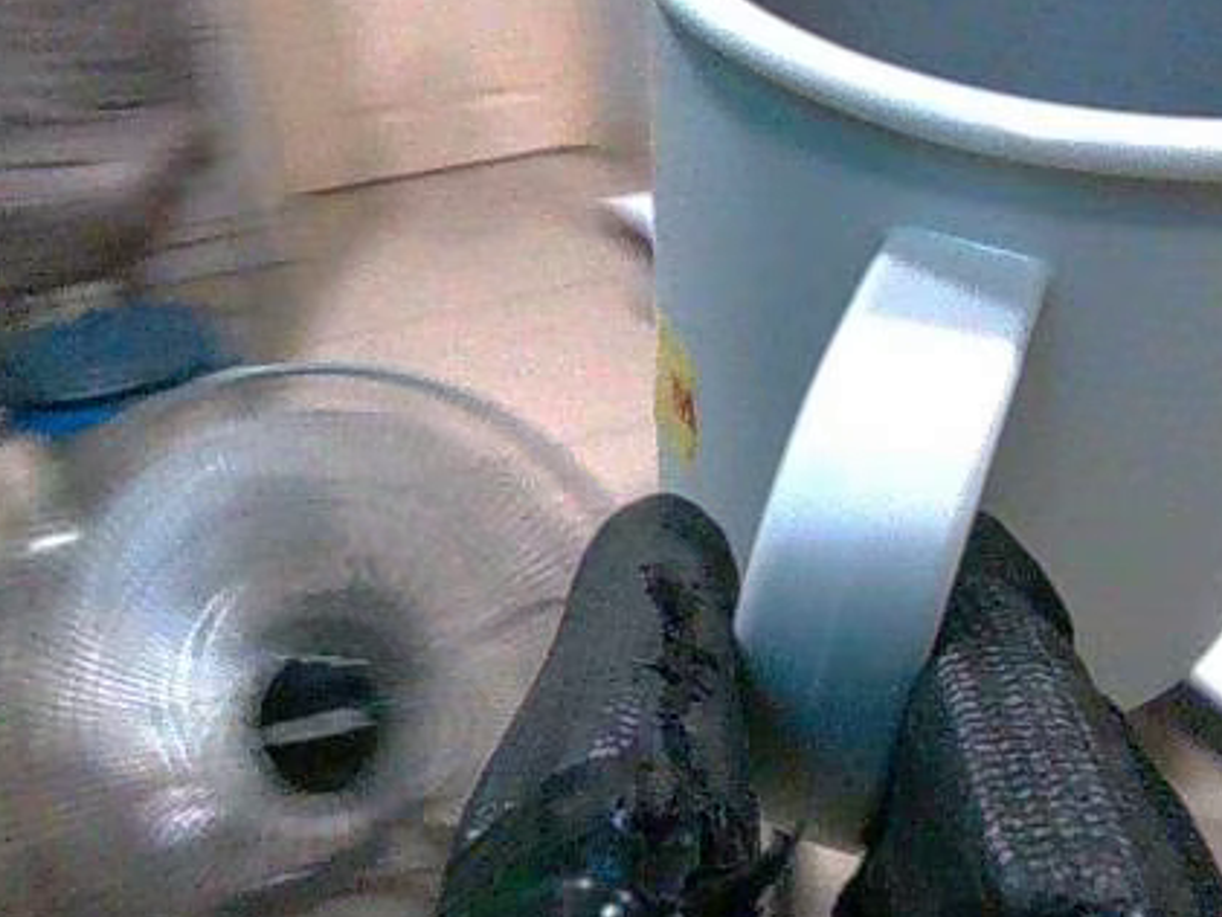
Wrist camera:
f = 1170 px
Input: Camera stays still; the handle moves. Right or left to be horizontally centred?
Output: left
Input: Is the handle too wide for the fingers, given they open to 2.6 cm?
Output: No.
